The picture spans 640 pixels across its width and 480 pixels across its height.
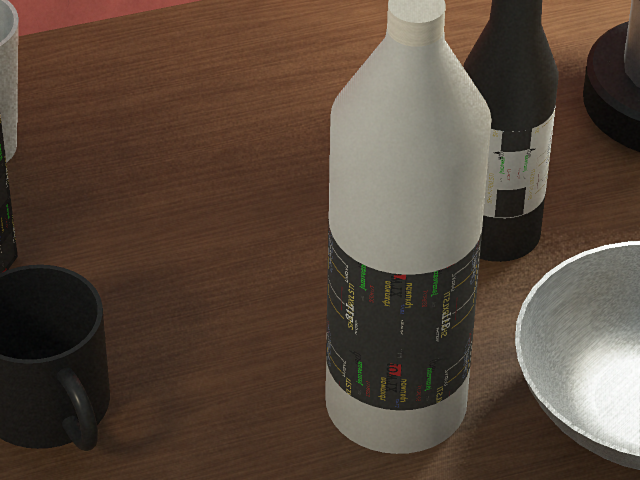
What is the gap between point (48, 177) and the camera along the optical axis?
4.944ft

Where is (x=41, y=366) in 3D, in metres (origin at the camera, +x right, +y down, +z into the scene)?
(-0.162, 0.074, 1.284)

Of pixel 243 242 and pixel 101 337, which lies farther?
pixel 243 242

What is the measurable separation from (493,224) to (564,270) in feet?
0.244

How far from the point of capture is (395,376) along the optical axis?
50.65 inches

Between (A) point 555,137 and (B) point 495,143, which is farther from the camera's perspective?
(A) point 555,137

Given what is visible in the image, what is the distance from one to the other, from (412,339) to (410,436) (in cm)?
8.6

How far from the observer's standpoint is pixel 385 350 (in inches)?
50.09

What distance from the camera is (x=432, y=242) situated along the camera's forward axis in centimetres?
121.2

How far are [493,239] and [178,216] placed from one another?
0.213 m

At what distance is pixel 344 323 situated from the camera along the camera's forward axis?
127.8 cm

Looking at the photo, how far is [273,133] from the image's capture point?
5.057 feet

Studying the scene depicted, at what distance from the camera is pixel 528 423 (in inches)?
53.30

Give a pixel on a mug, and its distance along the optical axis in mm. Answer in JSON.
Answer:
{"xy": [57, 383], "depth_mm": 1298}

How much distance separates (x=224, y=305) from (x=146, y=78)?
23.3 cm

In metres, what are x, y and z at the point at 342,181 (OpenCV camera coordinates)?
(0.012, -0.032, 1.205)

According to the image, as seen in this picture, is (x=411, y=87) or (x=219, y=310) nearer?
(x=411, y=87)

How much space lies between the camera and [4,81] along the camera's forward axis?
1.460 m
